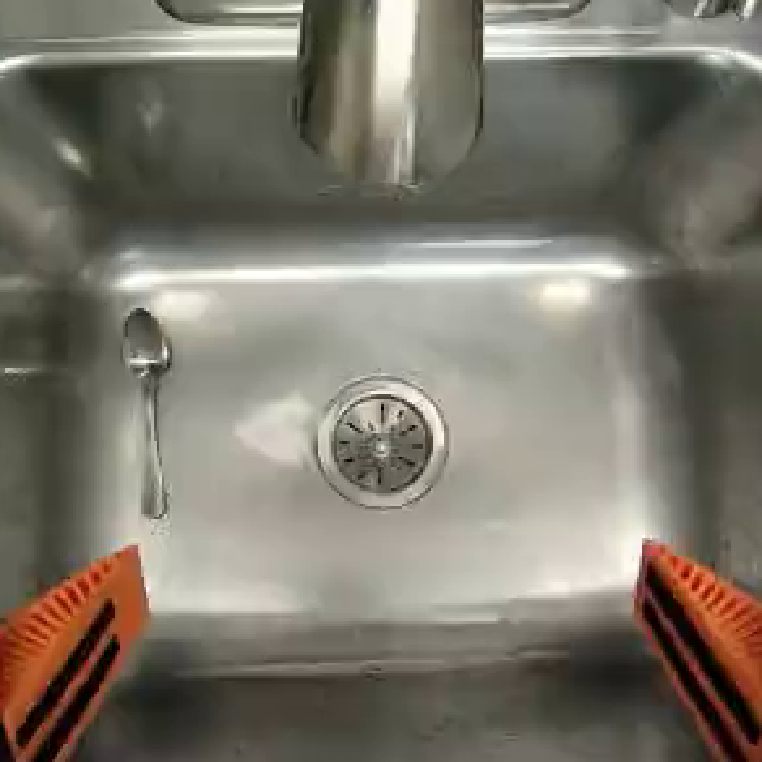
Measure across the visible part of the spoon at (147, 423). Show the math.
Real size ~ 17.6 cm
Opposite edges: (147, 309), (147, 518)
Size in the image = 518 - 309 = 209 px
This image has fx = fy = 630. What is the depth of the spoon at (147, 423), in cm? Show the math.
Depth = focal length * real size / size in the image = 630 * 17.6 / 209 = 53.1 cm
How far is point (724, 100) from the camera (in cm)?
39.2
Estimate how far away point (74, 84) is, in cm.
37.3
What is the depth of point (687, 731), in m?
0.363
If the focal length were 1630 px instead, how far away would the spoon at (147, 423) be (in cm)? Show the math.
Depth = focal length * real size / size in the image = 1630 * 17.6 / 209 = 137.3 cm
